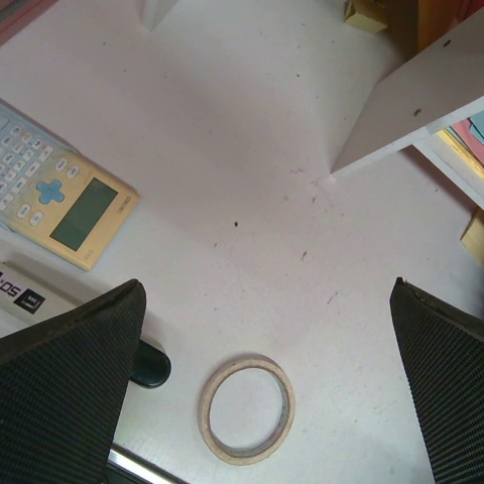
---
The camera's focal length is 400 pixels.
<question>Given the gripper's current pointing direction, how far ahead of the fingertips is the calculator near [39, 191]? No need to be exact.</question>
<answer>6in</answer>
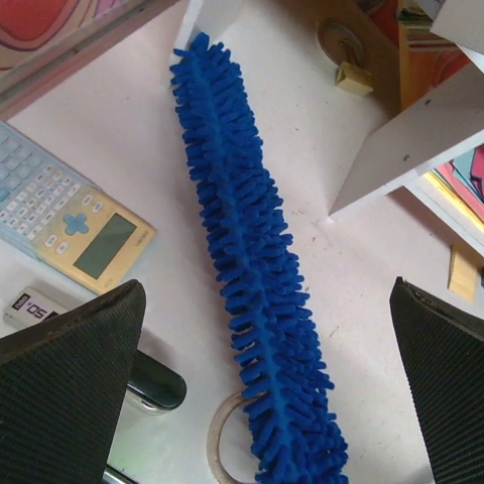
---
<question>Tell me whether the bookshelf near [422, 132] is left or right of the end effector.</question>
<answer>right</answer>
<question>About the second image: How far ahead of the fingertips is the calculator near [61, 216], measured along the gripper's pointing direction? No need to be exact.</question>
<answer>6in</answer>
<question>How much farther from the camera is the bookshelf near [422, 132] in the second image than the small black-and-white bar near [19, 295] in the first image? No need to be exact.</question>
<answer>5in</answer>
